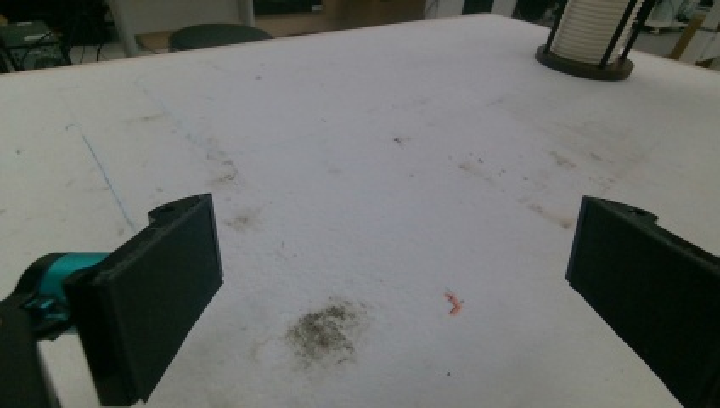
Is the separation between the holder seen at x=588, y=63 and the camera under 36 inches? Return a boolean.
true
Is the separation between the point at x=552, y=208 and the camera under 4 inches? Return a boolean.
false
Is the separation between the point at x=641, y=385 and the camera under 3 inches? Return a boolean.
false
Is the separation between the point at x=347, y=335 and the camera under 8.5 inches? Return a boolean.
true
